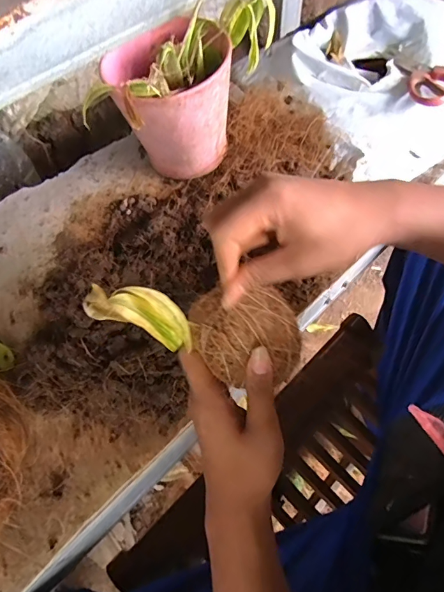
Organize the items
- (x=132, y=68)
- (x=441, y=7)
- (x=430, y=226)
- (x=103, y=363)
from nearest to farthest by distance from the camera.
(x=430, y=226)
(x=103, y=363)
(x=132, y=68)
(x=441, y=7)

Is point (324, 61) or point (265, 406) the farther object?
point (324, 61)

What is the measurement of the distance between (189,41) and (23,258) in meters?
0.329

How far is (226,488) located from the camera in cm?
32.4

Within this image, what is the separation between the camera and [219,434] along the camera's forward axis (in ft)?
1.032

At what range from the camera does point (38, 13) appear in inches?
15.01

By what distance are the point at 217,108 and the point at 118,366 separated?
12.49 inches

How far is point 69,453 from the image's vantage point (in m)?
0.409

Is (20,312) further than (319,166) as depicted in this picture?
No

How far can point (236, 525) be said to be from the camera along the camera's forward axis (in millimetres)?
314

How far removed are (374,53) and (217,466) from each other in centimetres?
66.8

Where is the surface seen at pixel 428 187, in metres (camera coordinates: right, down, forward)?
(0.147, -0.077, 0.302)

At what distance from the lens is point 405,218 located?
0.951 ft

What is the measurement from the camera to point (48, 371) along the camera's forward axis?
0.424 meters

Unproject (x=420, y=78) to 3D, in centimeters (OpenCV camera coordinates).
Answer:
(27.7, -30.3, 58.8)

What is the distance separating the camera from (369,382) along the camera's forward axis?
62.0 centimetres

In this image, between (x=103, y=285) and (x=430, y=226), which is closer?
(x=430, y=226)

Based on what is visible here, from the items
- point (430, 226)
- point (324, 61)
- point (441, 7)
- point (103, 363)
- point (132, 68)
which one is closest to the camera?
point (430, 226)

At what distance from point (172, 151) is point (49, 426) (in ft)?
1.149

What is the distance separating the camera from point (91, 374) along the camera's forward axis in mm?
441

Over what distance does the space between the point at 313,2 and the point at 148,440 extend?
55.61 inches

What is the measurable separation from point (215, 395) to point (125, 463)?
150 millimetres

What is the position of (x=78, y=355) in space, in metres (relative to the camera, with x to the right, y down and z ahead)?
(-0.152, 0.062, 0.445)
